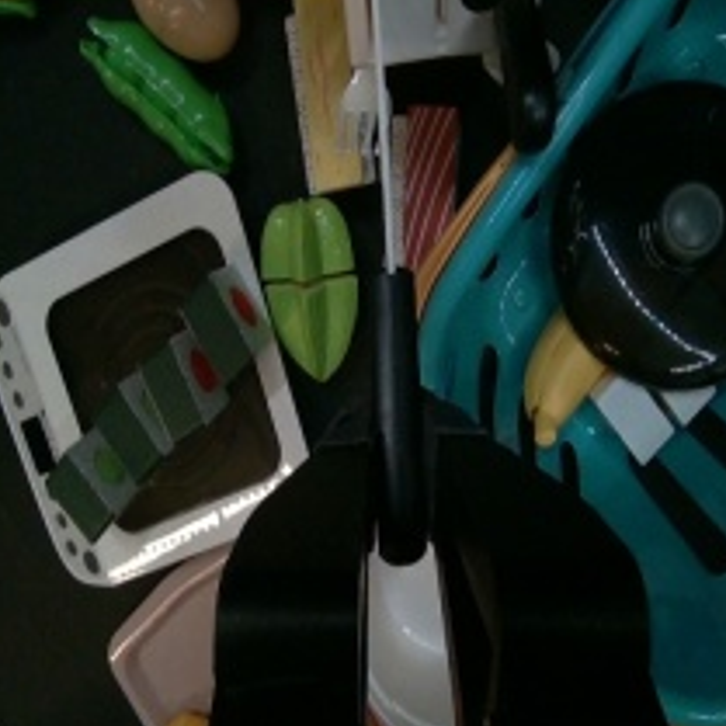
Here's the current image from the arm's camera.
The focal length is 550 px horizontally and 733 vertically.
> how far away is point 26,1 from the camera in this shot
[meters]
It's 0.294 m away.
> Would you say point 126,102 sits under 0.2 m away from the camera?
no
